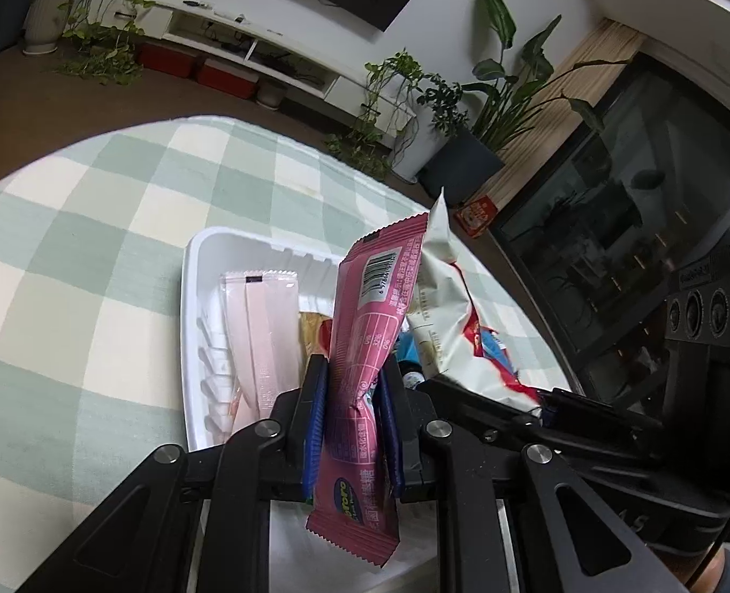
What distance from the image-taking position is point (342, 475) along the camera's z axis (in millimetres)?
93

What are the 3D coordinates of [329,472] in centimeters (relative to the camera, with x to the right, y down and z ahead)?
(-1.1, 5.8, 9.7)

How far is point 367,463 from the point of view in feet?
0.290

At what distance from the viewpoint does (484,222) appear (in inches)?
96.11

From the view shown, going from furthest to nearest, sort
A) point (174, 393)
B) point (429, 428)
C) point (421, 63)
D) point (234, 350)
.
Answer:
point (421, 63)
point (234, 350)
point (174, 393)
point (429, 428)

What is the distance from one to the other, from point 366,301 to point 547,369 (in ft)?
1.539

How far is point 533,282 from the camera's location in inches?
110.12

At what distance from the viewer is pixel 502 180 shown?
2.537 meters

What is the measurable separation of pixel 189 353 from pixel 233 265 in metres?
0.089

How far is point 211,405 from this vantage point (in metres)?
0.142

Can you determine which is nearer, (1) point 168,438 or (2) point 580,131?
(1) point 168,438

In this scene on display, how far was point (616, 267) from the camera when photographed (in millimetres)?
2483

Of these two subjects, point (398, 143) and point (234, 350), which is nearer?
point (234, 350)

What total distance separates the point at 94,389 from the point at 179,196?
17.2 cm

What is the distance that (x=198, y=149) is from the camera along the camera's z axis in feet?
0.902

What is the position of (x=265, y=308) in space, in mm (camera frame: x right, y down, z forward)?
(-63, 8, 203)

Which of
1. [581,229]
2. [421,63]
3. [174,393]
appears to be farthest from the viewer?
[581,229]

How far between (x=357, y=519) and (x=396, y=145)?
7.970ft

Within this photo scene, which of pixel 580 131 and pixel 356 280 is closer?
pixel 356 280

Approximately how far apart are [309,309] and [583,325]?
10.164 ft

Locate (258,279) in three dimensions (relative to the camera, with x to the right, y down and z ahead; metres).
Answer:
(-0.072, -0.011, 0.215)

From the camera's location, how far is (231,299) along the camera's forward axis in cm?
20.0

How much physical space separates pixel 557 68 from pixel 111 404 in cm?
332.2
